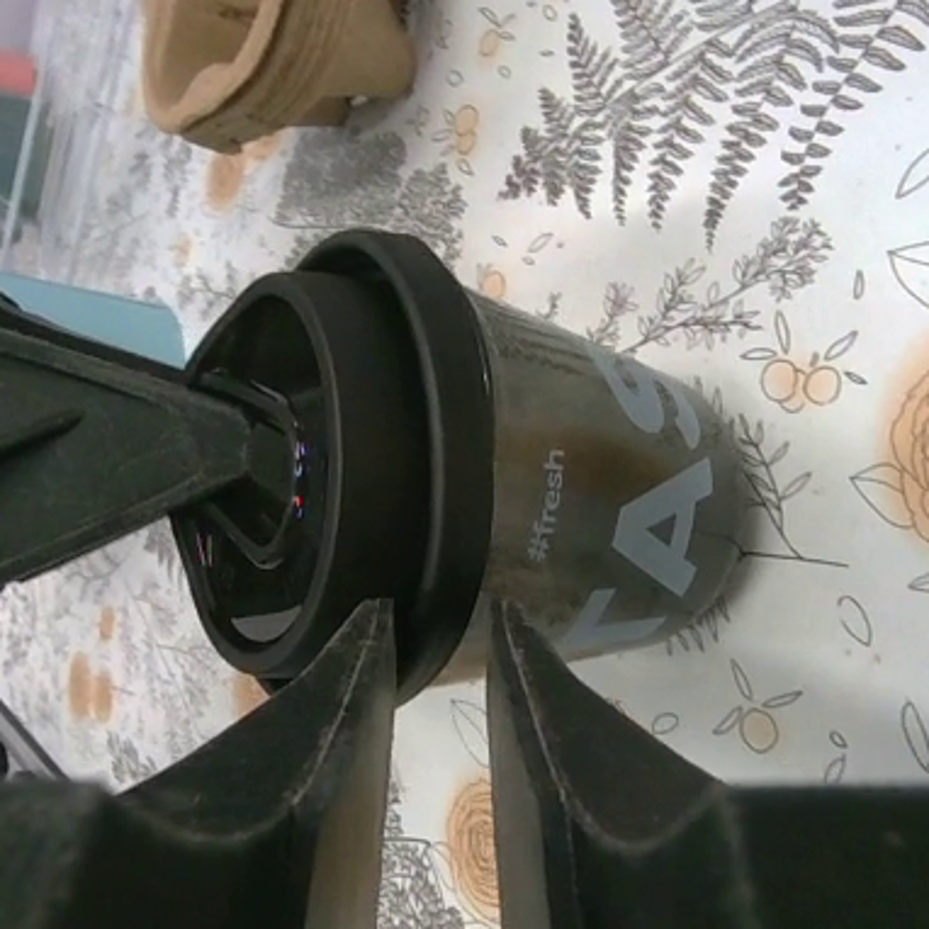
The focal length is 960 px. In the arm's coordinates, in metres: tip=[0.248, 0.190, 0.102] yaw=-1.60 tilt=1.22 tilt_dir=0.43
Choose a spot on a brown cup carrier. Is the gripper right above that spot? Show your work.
Brown cup carrier: pixel (273, 23)
Spot straight below the gripper: (449, 624)
Error right in the picture ≈ -0.112 m
Error up in the picture ≈ 0.172 m
Picture right, in the arm's axes = (cos(yaw), sin(yaw)) = (cos(-1.60), sin(-1.60)) = (-0.029, -1.000)
Picture up, in the arm's axes = (-sin(yaw), cos(yaw)) = (1.000, -0.029)
Move = error right * picture right + error up * picture up = -0.112 * (-0.029, -1.000) + 0.172 * (1.000, -0.029) = (0.175, 0.107) m
Target = tip + move = (0.248, 0.190) + (0.175, 0.107) = (0.423, 0.297) m
Length of the move = sqrt(0.175^2 + 0.107^2) = 0.205 m
Lined up (within 0.02 m)? 0.205 >= 0.02, so no
